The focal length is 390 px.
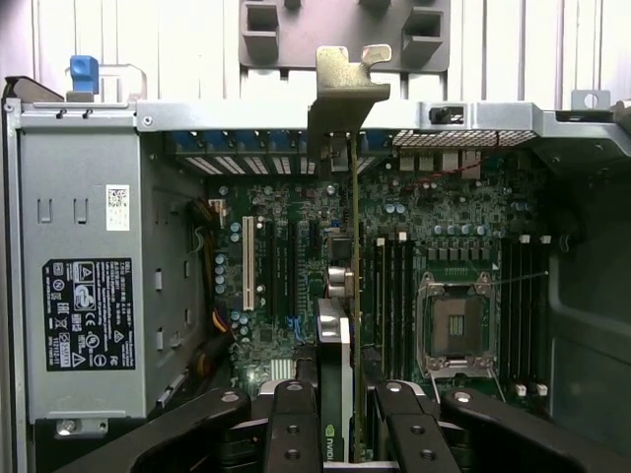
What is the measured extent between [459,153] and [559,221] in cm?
11.7

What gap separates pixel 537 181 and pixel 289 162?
24.8 cm

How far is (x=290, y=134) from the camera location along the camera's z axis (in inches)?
9.65

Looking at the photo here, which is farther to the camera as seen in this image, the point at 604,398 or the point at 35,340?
the point at 604,398

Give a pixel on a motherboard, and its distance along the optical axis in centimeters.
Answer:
(286,267), 36.3 centimeters

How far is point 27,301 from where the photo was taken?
214 mm

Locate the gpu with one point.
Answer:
(354, 255)

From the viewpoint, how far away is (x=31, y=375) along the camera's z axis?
0.710 ft

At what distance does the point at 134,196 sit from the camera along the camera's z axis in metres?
0.22

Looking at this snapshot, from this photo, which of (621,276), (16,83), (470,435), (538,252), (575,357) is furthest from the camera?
(538,252)

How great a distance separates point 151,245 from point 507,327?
0.33 m

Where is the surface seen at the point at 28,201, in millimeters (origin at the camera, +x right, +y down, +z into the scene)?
(-159, -22, 213)

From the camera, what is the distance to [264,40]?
0.34 meters

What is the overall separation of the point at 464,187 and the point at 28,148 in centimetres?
33.9

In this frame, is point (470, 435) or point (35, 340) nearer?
point (470, 435)

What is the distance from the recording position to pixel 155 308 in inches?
9.43

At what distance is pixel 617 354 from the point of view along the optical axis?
295 millimetres

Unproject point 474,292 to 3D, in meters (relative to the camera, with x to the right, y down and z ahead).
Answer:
(0.153, 0.049, 0.370)

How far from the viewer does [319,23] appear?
1.232ft
